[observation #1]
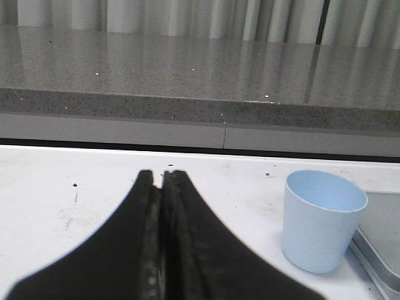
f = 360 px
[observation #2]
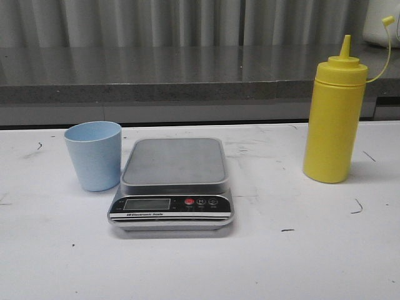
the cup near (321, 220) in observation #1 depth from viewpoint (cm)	33.7
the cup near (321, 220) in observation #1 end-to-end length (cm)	10.3
